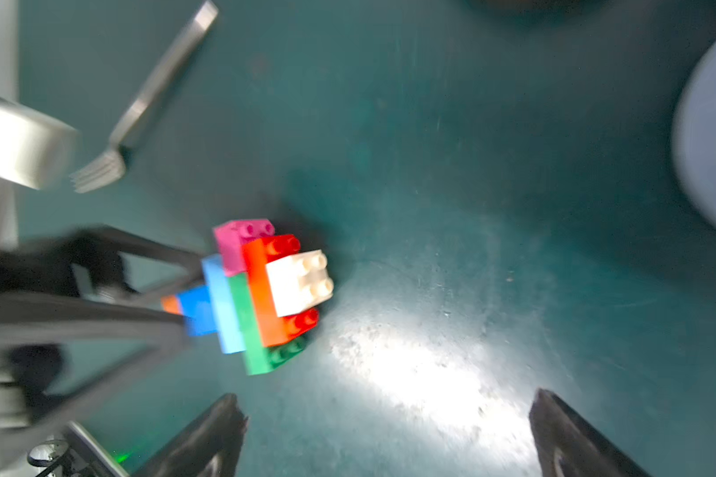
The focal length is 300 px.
Does reaching the pink brick mean moving the hand left or right? Confirmed: left.
What advance is still needed to bring the fingertips level with the pink brick? Estimated 9.9 centimeters.
